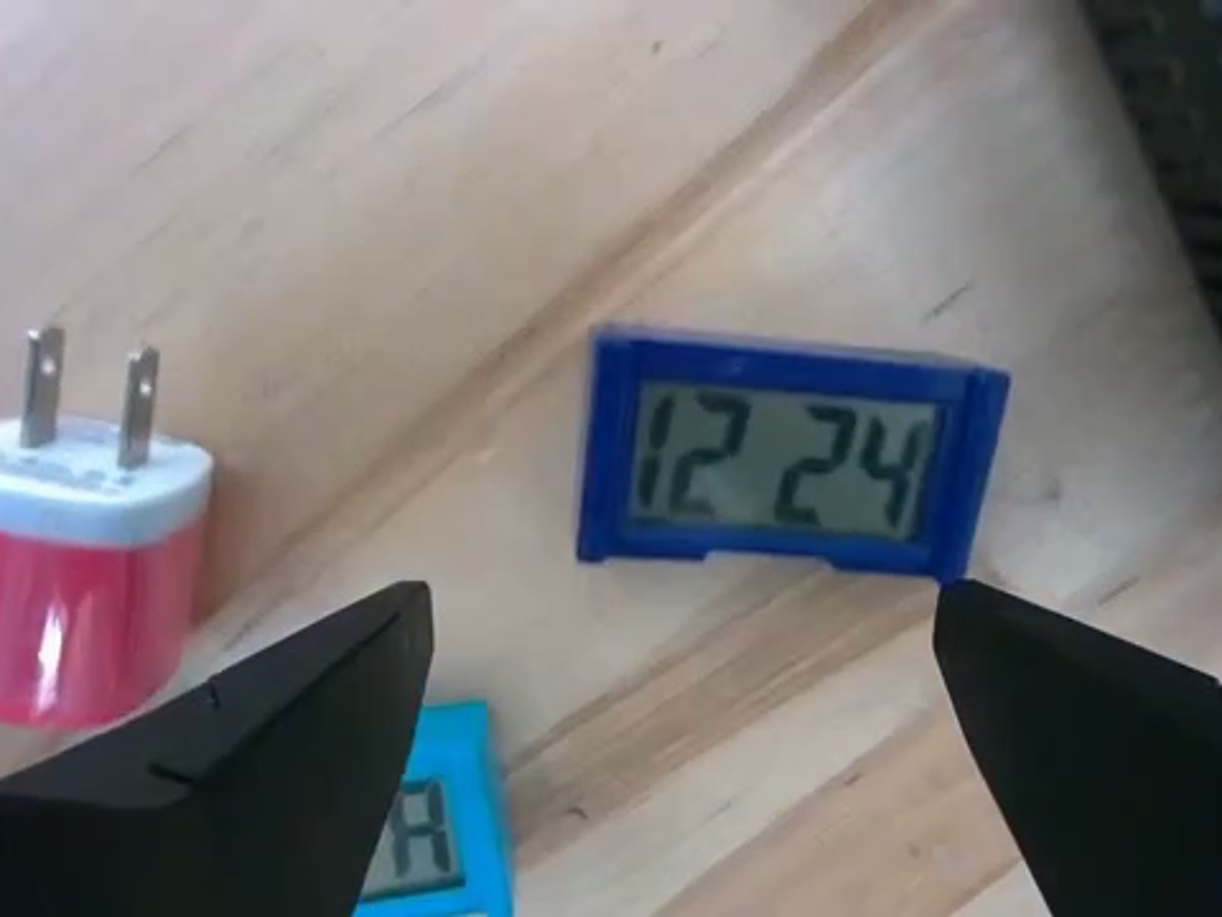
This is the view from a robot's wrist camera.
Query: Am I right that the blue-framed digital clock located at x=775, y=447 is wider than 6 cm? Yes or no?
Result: no
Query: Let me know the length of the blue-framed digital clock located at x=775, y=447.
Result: It's about 6.1 cm long.
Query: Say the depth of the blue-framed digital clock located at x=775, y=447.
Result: Its depth is about 12.5 cm.
